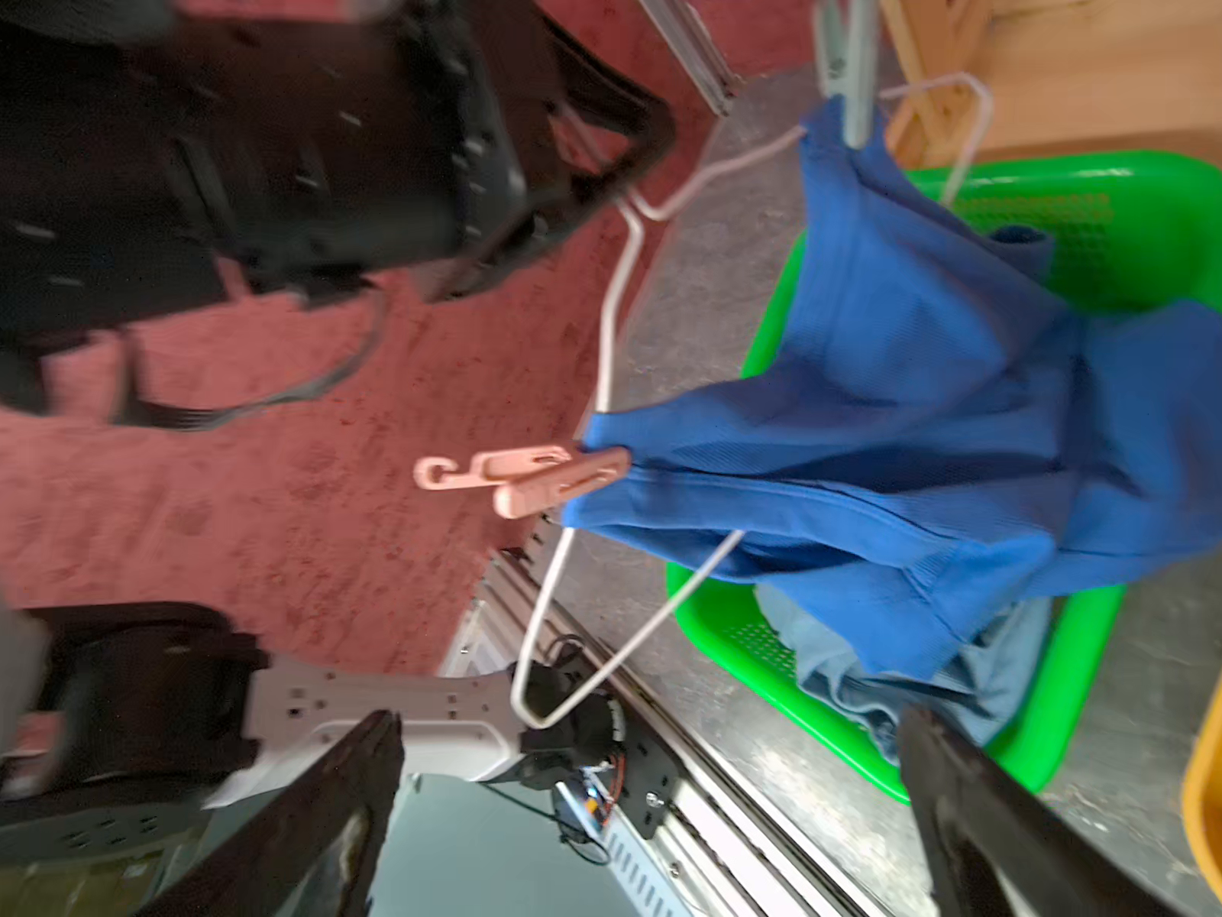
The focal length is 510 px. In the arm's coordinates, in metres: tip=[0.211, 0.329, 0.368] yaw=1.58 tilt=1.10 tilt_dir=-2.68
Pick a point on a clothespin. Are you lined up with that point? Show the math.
Clothespin: at (538, 475)
Going straight down, the gripper lands at: (973, 733)
Error right in the picture: about -0.076 m
Error up in the picture: about 0.081 m
Picture right, in the arm's axes = (cos(yaw), sin(yaw)) = (cos(1.58), sin(1.58)) = (-0.009, 1.000)
Picture up, in the arm's axes = (-sin(yaw), cos(yaw)) = (-1.000, -0.009)
Move = error right * picture right + error up * picture up = -0.076 * (-0.009, 1.000) + 0.081 * (-1.000, -0.009) = (-0.080, -0.077) m
New position = tip + move = (0.211, 0.329) + (-0.080, -0.077) = (0.131, 0.252) m
Length of the move = sqrt((-0.080)^2 + (-0.077)^2) = 0.111 m
Lined up (within 0.02 m)? 0.111 >= 0.02, so no
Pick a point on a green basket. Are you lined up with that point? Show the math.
Green basket: at (1149, 221)
Going straight down, the gripper lands at: (973, 733)
Error right in the picture: about 0.154 m
Error up in the picture: about 0.258 m
Picture right, in the arm's axes = (cos(yaw), sin(yaw)) = (cos(1.58), sin(1.58)) = (-0.009, 1.000)
Picture up, in the arm's axes = (-sin(yaw), cos(yaw)) = (-1.000, -0.009)
Move = error right * picture right + error up * picture up = 0.154 * (-0.009, 1.000) + 0.258 * (-1.000, -0.009) = (-0.259, 0.152) m
New position = tip + move = (0.211, 0.329) + (-0.259, 0.152) = (-0.048, 0.481) m
Length of the move = sqrt((-0.259)^2 + 0.152^2) = 0.300 m
Lined up (within 0.02 m)? 0.300 >= 0.02, so no
